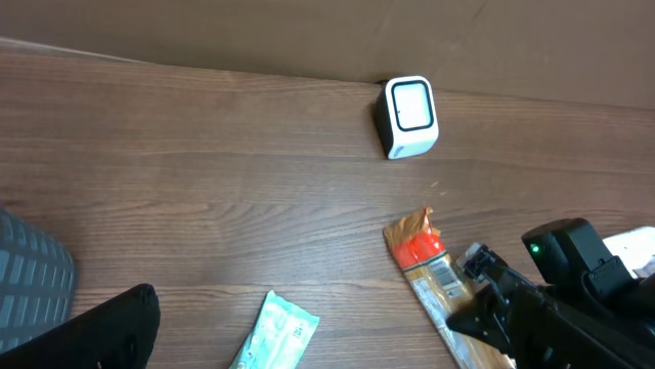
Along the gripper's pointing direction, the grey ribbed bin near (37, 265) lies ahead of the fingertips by 19.9 cm.
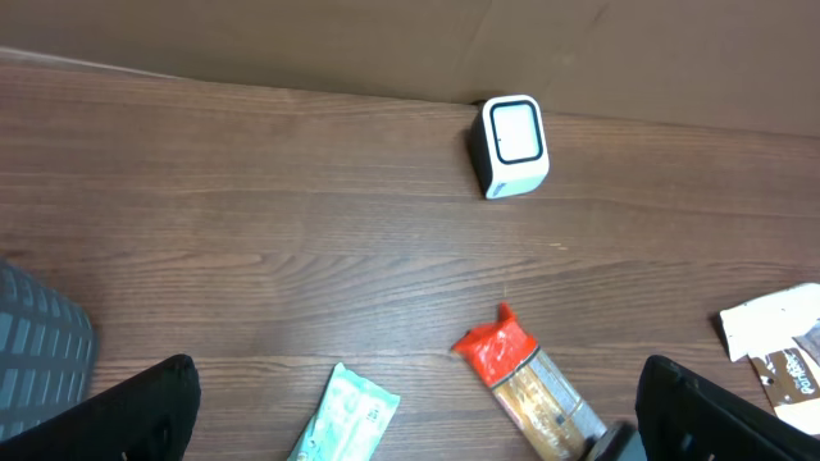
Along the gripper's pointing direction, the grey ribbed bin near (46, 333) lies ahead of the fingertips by 19.8 cm.
